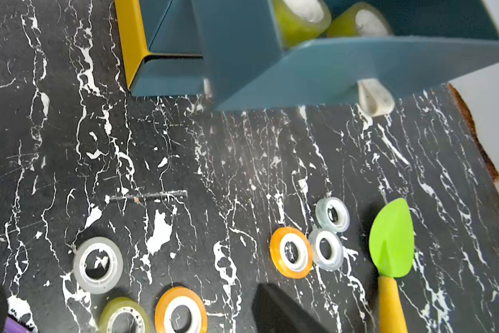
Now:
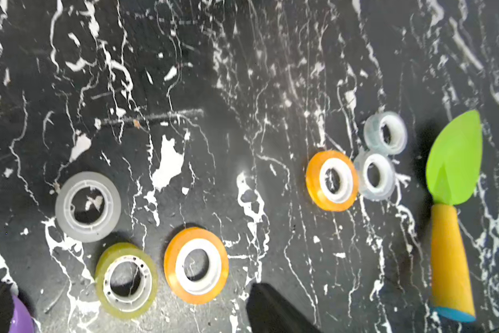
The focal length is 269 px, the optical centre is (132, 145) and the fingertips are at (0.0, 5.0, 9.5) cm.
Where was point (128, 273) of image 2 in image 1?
[126, 324]
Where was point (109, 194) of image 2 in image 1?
[113, 255]
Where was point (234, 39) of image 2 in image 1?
[210, 137]
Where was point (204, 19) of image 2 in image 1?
[188, 123]
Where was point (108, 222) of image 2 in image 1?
[112, 278]
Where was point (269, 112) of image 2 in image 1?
[239, 194]
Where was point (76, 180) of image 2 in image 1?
[90, 243]
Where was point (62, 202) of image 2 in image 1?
[78, 261]
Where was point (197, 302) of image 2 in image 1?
out of view
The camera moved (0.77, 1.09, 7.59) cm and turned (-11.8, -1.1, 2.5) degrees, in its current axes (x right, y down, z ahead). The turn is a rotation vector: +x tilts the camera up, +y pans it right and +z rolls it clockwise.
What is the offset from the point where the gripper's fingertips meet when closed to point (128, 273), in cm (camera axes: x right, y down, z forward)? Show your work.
In image 1: (126, 324)
Lens distortion: small, but non-square pixels can throw off triangulation
Depth ≈ 20.8 cm
Right of the camera ≈ -0.3 cm
Down from the camera ≈ 9.3 cm
Offset = (right, down, depth) − fingertips = (-0.3, 9.3, 20.8) − (0.0, 5.0, 9.5) = (-0.3, 4.3, 11.3) cm
Between the fingers? no
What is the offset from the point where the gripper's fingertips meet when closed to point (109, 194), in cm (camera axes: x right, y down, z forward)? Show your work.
In image 1: (113, 255)
Lens distortion: small
Corrected for the turn = (113, 255) rotated by (11.8, 1.1, -2.5) degrees = (123, 195)
Disparity in x = 123 − 109 = 14 px
Pixels from centre = 123 − 132 = -9 px
Depth = (focal length × move right − pixels from centre × move ahead) / disparity = (269 × 0.77 − (-9) × 7.59) / 14 = (207.13 − (-68.31)) / 14 = 275.44 / 14 = 19.7 cm
Right of the camera ≈ -1.7 cm
Down from the camera ≈ 3.3 cm
Offset = (right, down, depth) − fingertips = (-1.7, 3.3, 19.7) − (0.0, 5.0, 9.5) = (-1.7, -1.7, 10.2) cm
Between the fingers? no
